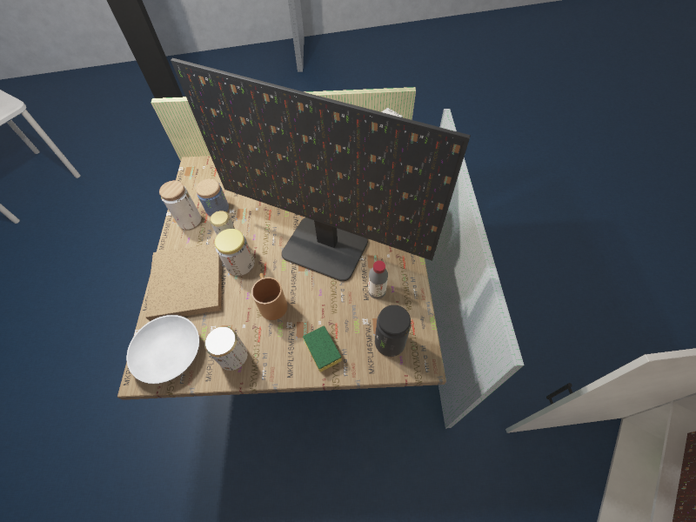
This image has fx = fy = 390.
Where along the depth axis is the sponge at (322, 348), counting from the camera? It's about 95.2 cm away.
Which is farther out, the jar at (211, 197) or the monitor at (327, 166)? That's the jar.
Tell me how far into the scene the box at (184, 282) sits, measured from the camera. It's roughly 106.2 cm from the lens.
